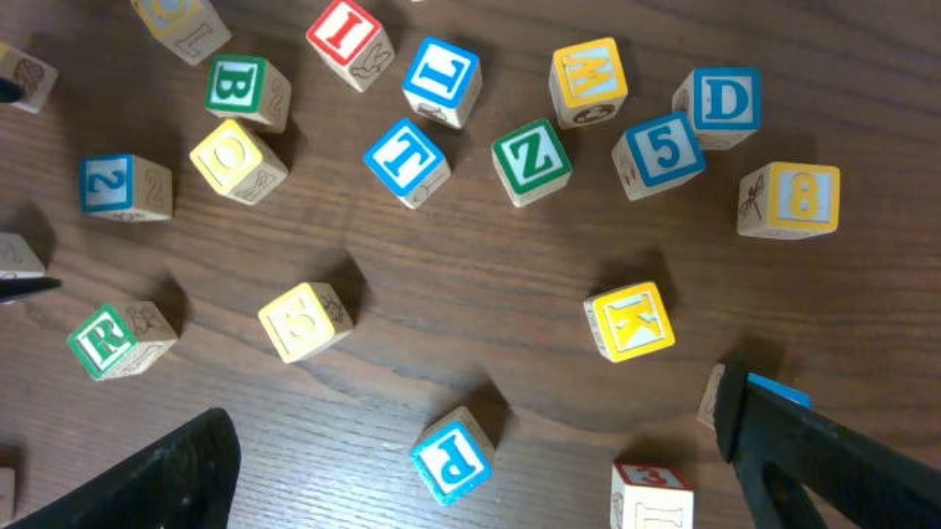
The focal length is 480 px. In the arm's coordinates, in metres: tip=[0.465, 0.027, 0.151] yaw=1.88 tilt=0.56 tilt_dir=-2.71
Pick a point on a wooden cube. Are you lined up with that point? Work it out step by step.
Wooden cube: at (125, 184)
Going straight down, the gripper lands at: (489, 367)
Gap right in the image ≈ -0.186 m
Gap up in the image ≈ 0.093 m
Image right, in the arm's axes = (cos(yaw), sin(yaw)) = (cos(1.88), sin(1.88)) = (-0.304, 0.953)
Image up, in the arm's axes = (-sin(yaw), cos(yaw)) = (-0.953, -0.304)
Move = gap right · image right + gap up · image up = -0.186 · (-0.304, 0.953) + 0.093 · (-0.953, -0.304) = (-0.032, -0.206) m
Goal = tip + move = (0.465, 0.027) + (-0.032, -0.206) = (0.433, -0.179) m
Distance to move = √((-0.032)² + (-0.206)²) = 0.208 m
Lined up (within 0.02 m)? 0.208 ≥ 0.02, so no
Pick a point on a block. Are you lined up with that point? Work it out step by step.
Block: at (788, 193)
Going straight down, the gripper lands at: (489, 367)
Gap right in the image ≈ 0.137 m
Gap up in the image ≈ 0.082 m
Image right, in the arm's axes = (cos(yaw), sin(yaw)) = (cos(1.88), sin(1.88)) = (-0.304, 0.953)
Image up, in the arm's axes = (-sin(yaw), cos(yaw)) = (-0.953, -0.304)
Move = gap right · image right + gap up · image up = 0.137 · (-0.304, 0.953) + 0.082 · (-0.953, -0.304) = (-0.120, 0.106) m
Goal = tip + move = (0.465, 0.027) + (-0.120, 0.106) = (0.345, 0.133) m
Distance to move = √((-0.120)² + 0.106²) = 0.160 m
Lined up (within 0.02 m)? 0.160 ≥ 0.02, so no
